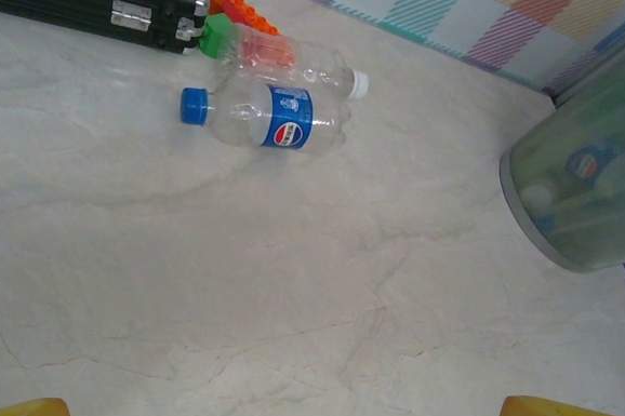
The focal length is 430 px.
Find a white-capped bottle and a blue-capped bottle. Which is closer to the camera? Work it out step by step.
White-capped bottle: at (280, 59), depth ≈ 41.1 cm
Blue-capped bottle: at (249, 112), depth ≈ 36.7 cm
Compare the depths: 36.7 < 41.1
Closer to the camera: blue-capped bottle
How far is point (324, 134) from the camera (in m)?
0.401
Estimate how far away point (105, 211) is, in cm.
32.4
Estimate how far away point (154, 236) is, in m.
0.333
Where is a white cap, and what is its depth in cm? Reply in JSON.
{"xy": [359, 89], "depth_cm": 46.1}
